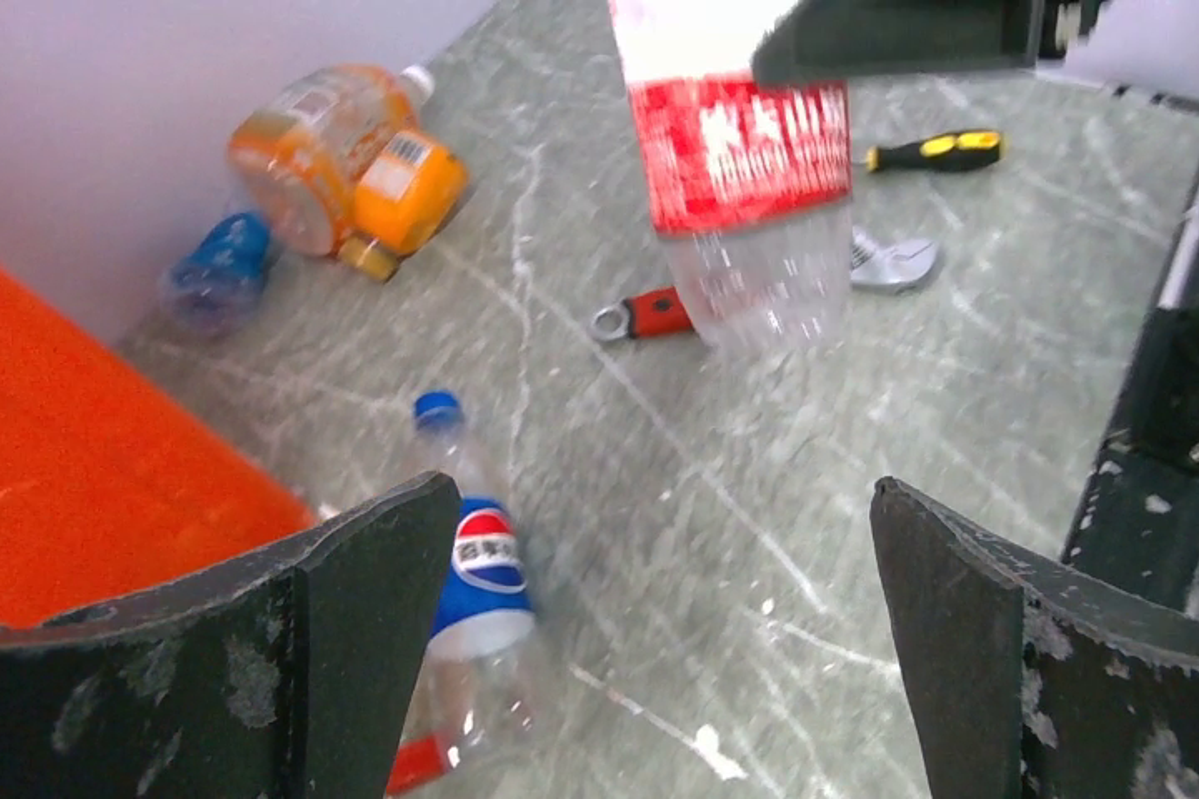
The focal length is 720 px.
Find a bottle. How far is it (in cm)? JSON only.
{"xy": [302, 148], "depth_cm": 52.3}
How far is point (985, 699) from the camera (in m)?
0.09
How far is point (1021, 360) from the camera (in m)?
0.48
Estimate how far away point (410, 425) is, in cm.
51.3
